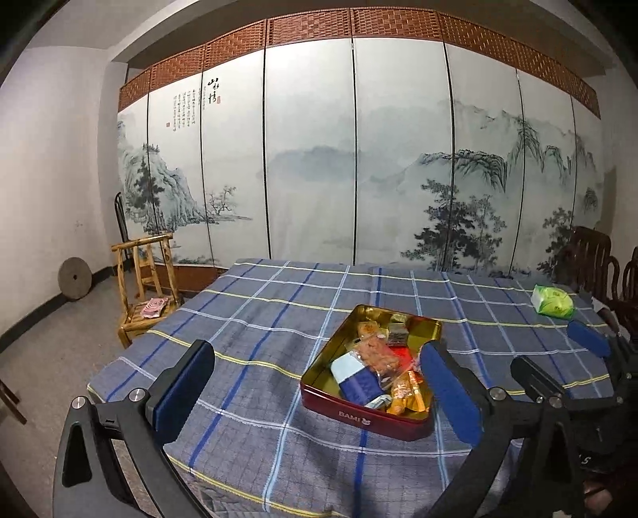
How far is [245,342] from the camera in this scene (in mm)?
448

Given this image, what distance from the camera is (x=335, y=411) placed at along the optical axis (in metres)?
0.283

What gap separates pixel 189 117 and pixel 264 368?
1.655m

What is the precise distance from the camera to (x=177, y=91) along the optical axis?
1.158 meters

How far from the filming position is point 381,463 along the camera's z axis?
220 mm

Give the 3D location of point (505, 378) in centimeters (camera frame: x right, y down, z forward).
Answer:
(33.4, 19.2, 30.8)

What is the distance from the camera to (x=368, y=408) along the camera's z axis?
255 mm

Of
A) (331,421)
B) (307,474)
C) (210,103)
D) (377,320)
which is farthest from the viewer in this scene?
(210,103)

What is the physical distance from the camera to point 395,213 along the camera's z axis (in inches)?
46.56

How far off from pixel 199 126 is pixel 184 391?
1.694 meters

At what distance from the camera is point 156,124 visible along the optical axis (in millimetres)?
1266

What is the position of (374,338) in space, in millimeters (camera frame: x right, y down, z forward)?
(88, 105, 360)

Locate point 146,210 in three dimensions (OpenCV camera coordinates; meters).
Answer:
(-1.360, -0.477, 1.570)

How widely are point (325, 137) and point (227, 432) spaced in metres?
1.253

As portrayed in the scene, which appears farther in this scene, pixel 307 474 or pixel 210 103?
pixel 210 103

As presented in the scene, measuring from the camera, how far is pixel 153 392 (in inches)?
2.56

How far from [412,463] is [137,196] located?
222.2 centimetres

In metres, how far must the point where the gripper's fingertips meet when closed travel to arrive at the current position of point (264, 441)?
0.230

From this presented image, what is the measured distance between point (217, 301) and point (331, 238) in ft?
2.763

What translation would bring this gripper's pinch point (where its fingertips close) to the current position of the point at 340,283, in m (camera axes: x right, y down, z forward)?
(0.066, 0.002, 0.557)

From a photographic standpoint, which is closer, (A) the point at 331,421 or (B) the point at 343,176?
(A) the point at 331,421

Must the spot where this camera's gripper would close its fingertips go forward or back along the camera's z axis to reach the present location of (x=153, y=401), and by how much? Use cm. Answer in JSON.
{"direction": "back", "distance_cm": 7.0}

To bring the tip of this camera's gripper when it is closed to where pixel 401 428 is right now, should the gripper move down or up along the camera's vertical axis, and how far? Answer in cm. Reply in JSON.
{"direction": "down", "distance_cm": 15.7}

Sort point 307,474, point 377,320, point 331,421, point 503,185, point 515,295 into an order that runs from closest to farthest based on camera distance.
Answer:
1. point 307,474
2. point 331,421
3. point 377,320
4. point 515,295
5. point 503,185

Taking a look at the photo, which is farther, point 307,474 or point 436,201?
point 436,201

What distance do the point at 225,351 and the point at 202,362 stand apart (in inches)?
14.34

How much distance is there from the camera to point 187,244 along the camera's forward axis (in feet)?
5.353
